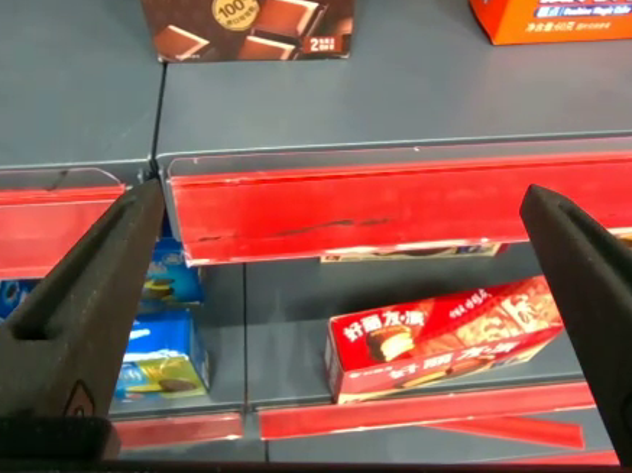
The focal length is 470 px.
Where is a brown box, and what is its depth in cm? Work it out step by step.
Pixel: (237, 5)
Edge pixels: (143, 7), (353, 7)
Span in pixels = 353 - 143 = 210 px
True span: about 8.9 cm
Depth = focal length * true span / span in pixels = 470 * 8.9 / 210 = 19.9 cm
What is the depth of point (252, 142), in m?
0.19
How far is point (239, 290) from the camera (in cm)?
59.0
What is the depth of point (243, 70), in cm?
22.1
